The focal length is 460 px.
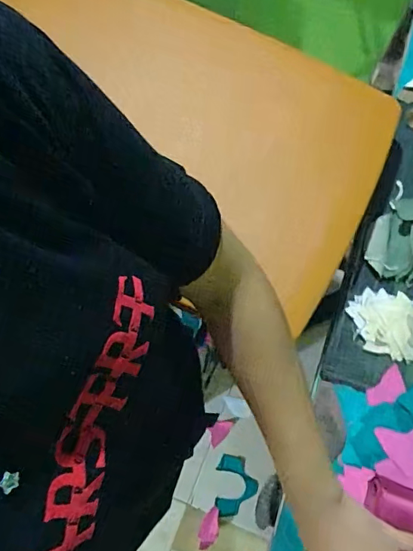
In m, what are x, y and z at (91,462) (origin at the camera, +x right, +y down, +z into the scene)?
(-0.062, 0.102, 0.248)

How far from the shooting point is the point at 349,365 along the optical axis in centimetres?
73.3

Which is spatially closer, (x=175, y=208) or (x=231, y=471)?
(x=175, y=208)

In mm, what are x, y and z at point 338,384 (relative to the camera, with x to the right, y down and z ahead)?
(213, 175, 733)

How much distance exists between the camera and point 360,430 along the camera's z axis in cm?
71.1

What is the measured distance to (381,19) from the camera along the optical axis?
4.462 feet

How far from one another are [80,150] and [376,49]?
1.47 meters

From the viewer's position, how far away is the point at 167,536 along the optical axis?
1227 millimetres

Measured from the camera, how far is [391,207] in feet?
2.55

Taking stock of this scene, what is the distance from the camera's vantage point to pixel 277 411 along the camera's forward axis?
0.38 m

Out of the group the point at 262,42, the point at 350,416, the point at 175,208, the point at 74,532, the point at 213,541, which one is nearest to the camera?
the point at 74,532

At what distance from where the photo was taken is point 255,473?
4.077ft

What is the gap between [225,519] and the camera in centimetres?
122.8

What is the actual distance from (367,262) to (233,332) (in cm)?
45.5

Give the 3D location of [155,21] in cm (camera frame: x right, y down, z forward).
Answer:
(-9.5, -47.1, 85.9)

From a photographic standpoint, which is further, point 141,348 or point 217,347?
point 217,347

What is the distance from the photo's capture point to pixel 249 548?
119.6 cm

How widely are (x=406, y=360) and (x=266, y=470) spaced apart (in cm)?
66.5

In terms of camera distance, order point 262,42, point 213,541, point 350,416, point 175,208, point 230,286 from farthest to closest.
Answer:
point 213,541 > point 262,42 > point 350,416 > point 230,286 > point 175,208

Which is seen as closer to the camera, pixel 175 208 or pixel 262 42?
pixel 175 208

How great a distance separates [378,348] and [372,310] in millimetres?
64

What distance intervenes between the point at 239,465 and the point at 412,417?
669mm

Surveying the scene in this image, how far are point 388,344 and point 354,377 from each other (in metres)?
0.07
